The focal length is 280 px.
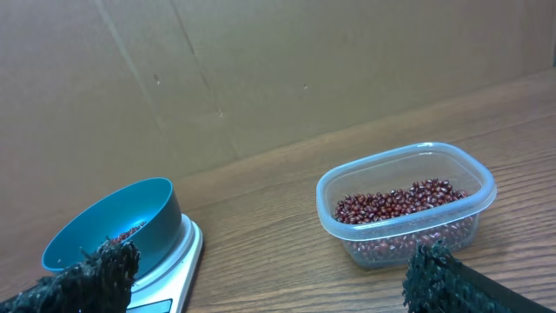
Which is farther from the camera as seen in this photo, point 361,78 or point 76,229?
point 361,78

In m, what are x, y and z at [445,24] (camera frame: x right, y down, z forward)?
(0.322, -0.247, 0.528)

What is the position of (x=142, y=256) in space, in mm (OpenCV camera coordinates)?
(-152, 116, 320)

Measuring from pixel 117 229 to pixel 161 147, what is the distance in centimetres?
26.3

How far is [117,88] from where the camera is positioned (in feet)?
1.981

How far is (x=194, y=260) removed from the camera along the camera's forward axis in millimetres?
369

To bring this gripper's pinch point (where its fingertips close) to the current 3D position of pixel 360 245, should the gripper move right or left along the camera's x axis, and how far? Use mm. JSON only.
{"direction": "right", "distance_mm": 81}

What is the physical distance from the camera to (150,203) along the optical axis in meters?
0.439

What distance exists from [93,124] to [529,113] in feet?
2.751

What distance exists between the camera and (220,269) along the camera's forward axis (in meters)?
0.364

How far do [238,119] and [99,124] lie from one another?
0.322 m

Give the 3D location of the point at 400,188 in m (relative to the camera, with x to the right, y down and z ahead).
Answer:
(0.154, 0.040, 0.345)

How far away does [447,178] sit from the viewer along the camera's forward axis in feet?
1.027

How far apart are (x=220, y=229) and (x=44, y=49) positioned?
531 millimetres

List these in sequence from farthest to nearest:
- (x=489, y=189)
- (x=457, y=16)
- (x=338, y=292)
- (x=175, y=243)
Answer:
(x=457, y=16) → (x=175, y=243) → (x=338, y=292) → (x=489, y=189)

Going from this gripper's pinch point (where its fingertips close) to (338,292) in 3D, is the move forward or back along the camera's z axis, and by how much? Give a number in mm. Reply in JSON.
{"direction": "forward", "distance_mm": 186}

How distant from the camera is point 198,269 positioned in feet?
1.232

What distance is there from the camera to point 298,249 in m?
0.349

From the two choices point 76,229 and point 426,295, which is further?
point 76,229

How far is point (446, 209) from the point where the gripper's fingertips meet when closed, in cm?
19.9

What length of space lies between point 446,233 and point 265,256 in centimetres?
20.6

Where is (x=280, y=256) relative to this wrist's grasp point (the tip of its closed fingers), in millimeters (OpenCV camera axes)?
(6, 90, 254)

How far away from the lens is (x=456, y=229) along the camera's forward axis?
0.820 ft

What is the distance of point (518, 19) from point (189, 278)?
0.711 metres

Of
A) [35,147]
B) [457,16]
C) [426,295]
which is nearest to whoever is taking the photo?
[426,295]

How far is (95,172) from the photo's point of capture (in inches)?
27.22

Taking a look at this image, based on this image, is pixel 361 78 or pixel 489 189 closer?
pixel 489 189
